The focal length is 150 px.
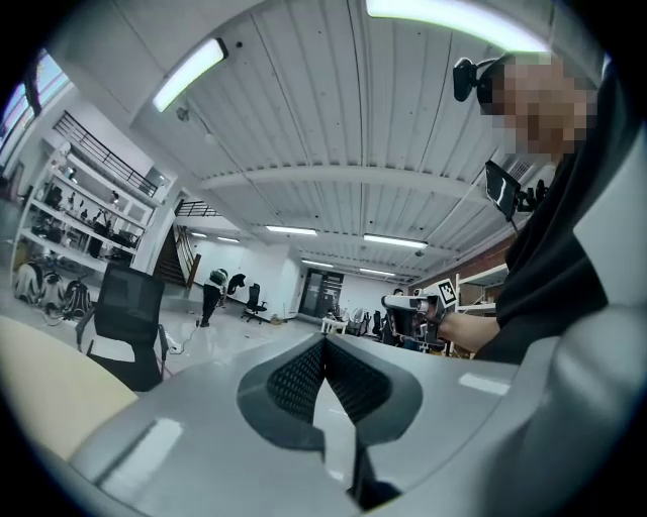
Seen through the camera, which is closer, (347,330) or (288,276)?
(347,330)

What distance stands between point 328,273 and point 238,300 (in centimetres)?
342.3

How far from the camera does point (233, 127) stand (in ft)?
4.721

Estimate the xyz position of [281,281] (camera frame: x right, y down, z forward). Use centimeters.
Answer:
(-138.5, 74.7, 491.4)

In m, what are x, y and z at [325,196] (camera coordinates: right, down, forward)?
(0.026, -1.091, 2.552)

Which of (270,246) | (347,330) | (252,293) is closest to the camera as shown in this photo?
(347,330)

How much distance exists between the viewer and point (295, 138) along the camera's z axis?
5.152ft

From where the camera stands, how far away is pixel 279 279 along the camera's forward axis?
15.938 feet

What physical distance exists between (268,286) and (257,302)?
2.099ft

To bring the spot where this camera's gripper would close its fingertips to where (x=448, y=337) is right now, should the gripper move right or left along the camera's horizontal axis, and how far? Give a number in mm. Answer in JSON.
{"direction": "right", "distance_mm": 281}

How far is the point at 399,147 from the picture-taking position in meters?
1.385

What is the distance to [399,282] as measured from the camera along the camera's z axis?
507.4cm

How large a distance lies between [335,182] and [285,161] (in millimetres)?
795

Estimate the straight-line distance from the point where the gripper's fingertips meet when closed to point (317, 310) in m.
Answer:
5.389

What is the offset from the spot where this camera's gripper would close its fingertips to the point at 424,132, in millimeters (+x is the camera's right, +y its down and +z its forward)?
(1014, -1338, 1009)

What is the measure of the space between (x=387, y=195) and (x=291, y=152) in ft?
5.034

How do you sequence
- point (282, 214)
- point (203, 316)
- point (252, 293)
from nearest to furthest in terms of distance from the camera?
point (203, 316) → point (282, 214) → point (252, 293)

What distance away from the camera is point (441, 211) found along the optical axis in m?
2.096

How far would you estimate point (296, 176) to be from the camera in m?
1.993

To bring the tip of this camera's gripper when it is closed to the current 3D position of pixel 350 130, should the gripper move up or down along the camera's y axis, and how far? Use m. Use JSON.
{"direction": "up", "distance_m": 1.437}

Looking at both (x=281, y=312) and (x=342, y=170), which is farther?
(x=281, y=312)

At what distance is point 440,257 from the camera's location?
11.673 ft

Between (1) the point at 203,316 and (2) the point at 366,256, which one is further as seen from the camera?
(2) the point at 366,256

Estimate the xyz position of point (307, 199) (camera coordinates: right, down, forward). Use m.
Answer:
(-0.293, -1.113, 2.742)

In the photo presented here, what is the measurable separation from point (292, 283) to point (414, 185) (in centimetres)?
469.4

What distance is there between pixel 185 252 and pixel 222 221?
7.239 feet

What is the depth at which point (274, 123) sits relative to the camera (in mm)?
1387
